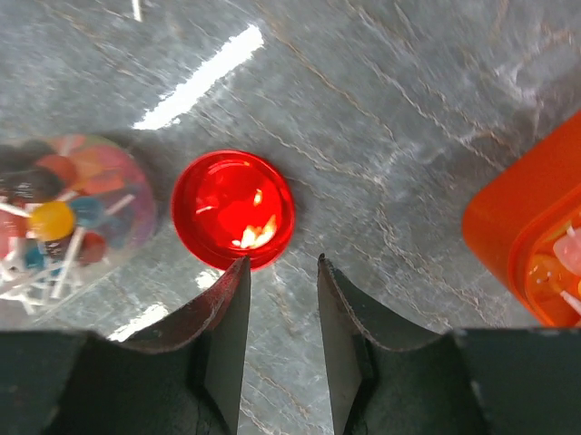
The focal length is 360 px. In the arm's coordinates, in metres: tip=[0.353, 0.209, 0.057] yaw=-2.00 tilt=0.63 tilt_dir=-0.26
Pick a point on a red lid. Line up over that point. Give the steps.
Red lid: at (232, 204)
Spot straight below the gripper: (294, 239)
Error right in the image ≈ -0.034 m
Error up in the image ≈ 0.017 m
Image right, in the arm's axes = (cos(yaw), sin(yaw)) = (cos(-2.00), sin(-2.00)) = (-0.416, -0.909)
Image up, in the arm's axes = (-sin(yaw), cos(yaw)) = (0.909, -0.416)
Move = error right · image right + error up · image up = -0.034 · (-0.416, -0.909) + 0.017 · (0.909, -0.416) = (0.030, 0.024) m
Target = tip + move = (0.353, 0.209) + (0.030, 0.024) = (0.383, 0.233) m
Length of the move = √(0.030² + 0.024²) = 0.038 m
Lined up already (within 0.02 m)? 0.038 ≥ 0.02, so no
